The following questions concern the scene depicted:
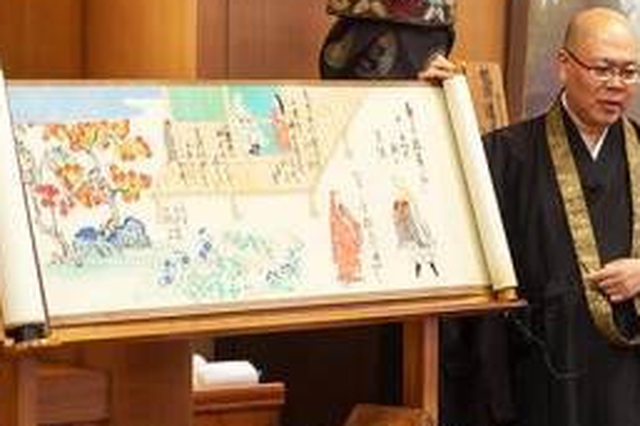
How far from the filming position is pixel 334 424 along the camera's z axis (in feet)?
18.7

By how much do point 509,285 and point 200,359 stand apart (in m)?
1.09

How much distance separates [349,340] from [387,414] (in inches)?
42.5

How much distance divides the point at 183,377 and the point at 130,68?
0.58 m

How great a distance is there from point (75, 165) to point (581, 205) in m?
1.31

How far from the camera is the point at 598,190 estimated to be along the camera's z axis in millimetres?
4985

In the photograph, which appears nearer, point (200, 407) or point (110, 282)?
point (110, 282)

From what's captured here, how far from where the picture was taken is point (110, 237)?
4068 mm

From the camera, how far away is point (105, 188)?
4.08 m

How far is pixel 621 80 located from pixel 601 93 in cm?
5

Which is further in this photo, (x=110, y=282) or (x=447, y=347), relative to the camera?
(x=447, y=347)

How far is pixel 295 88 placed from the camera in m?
4.46

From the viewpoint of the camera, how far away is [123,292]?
4054 millimetres

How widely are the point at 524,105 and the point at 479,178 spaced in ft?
6.86

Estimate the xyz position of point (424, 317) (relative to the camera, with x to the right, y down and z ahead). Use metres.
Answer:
(0.20, 0.20, 4.58)

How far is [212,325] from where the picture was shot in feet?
13.6

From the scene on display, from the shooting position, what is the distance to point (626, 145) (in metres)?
5.04

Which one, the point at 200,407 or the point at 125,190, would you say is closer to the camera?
the point at 125,190

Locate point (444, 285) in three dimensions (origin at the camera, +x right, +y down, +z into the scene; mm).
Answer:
(233, 135, 4560)

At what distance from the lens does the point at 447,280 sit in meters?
4.57

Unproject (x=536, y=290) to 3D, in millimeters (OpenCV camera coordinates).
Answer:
(442, 157, 4948)
